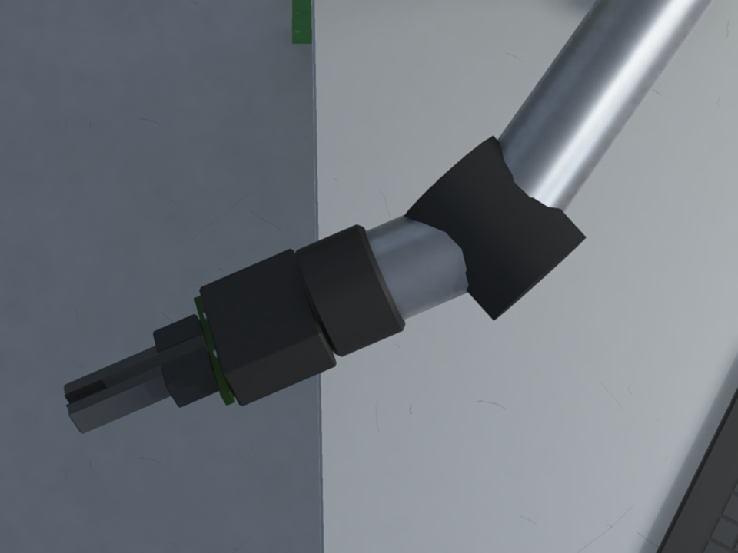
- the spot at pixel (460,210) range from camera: 1.2 m
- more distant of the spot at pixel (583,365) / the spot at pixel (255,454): the spot at pixel (255,454)
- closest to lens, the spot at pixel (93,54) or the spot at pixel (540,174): the spot at pixel (540,174)
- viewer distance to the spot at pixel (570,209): 1.5 m
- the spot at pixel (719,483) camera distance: 1.5 m
